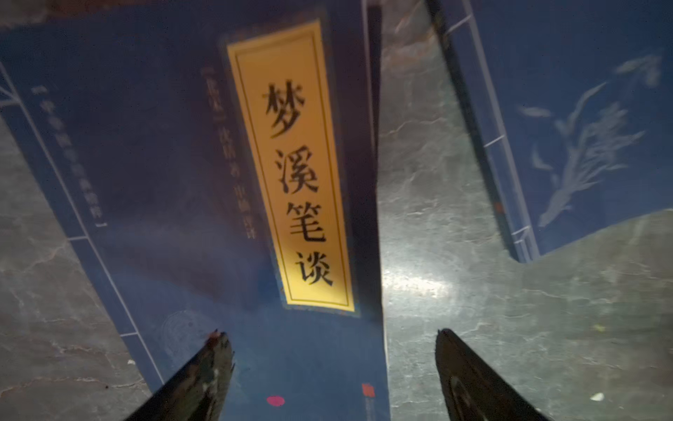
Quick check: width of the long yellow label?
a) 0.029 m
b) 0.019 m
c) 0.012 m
a
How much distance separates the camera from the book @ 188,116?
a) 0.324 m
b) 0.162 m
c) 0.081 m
c
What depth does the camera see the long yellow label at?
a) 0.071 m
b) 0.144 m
a
